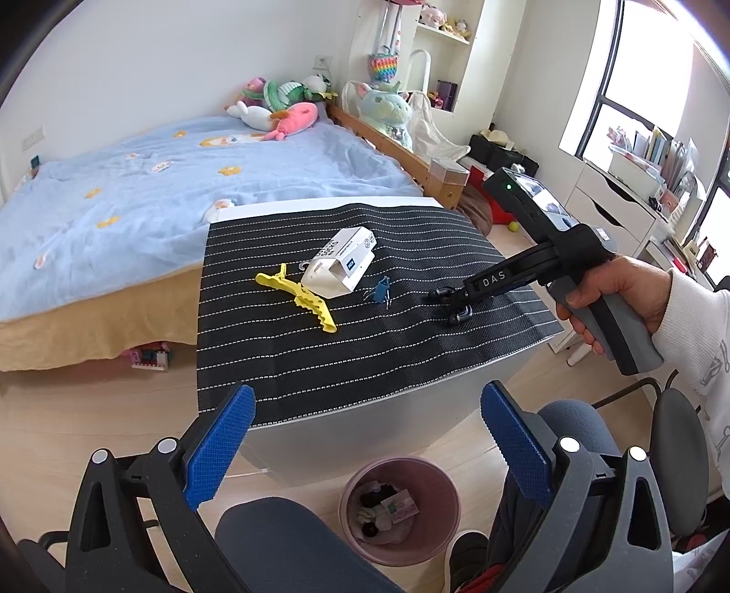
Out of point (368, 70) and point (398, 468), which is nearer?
point (398, 468)

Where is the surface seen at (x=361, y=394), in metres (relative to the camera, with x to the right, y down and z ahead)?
(-0.006, 0.069, 0.221)

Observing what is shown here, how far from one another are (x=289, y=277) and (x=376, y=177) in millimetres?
426

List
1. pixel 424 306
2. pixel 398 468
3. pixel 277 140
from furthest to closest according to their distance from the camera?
1. pixel 277 140
2. pixel 398 468
3. pixel 424 306

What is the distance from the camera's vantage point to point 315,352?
24.1 cm

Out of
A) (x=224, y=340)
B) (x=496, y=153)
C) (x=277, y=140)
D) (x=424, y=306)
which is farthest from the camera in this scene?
(x=496, y=153)

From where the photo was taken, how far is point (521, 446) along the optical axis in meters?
0.072

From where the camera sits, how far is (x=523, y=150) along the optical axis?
1.387 metres

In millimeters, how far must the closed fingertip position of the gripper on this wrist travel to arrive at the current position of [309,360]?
115

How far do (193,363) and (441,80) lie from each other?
1843 mm

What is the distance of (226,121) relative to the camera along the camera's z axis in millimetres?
968

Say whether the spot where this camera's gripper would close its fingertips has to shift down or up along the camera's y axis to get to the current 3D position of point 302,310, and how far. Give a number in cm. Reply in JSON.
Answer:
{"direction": "up", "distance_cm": 3.3}

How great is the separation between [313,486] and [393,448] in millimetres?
238

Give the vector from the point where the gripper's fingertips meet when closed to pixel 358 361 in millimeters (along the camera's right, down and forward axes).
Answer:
(-9, 10, 112)

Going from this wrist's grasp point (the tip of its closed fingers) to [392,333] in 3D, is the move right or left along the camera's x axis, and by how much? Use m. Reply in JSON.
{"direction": "right", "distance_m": 0.023}

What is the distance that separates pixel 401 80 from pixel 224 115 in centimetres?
89.2

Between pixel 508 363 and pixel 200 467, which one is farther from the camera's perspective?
pixel 508 363

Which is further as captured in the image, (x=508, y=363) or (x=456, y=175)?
(x=456, y=175)

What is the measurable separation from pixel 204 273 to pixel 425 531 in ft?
1.931

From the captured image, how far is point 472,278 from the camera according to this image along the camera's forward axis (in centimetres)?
23.1

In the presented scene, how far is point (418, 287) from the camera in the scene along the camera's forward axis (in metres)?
0.315

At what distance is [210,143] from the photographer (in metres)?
0.818

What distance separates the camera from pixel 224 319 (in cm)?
24.6

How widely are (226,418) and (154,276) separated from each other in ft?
1.585

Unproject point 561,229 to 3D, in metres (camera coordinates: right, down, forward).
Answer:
(0.145, -0.060, 0.169)

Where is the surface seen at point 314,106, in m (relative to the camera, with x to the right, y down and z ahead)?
(-0.238, -0.895, 0.988)

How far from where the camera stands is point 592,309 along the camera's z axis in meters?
0.175
